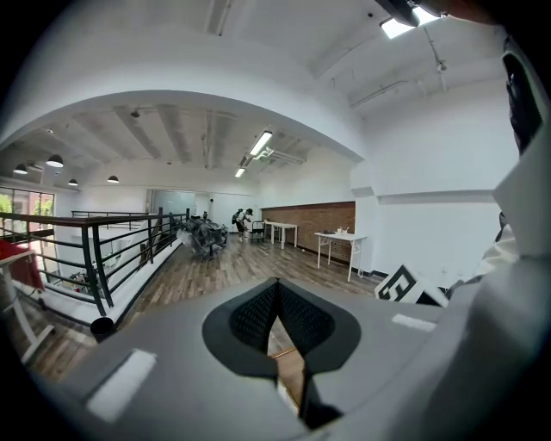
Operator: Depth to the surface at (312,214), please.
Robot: Around 3.64 meters
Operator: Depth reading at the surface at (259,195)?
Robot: Around 6.57 meters
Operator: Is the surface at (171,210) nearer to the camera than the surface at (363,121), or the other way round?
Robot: The surface at (363,121)
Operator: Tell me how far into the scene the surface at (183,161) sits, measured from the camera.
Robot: Around 4.54 meters
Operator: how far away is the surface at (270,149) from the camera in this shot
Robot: Around 3.09 meters
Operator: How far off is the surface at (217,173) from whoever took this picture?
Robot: Around 5.39 meters
